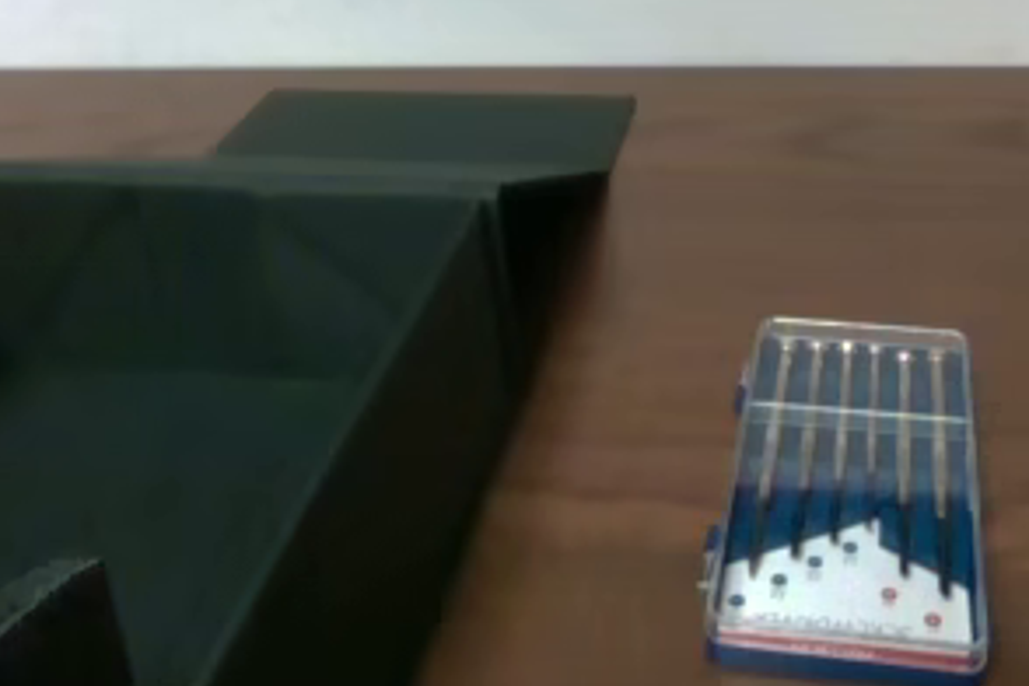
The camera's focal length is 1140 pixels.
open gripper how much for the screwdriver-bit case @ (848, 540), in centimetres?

7.0 cm

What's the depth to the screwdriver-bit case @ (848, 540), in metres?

0.313 m

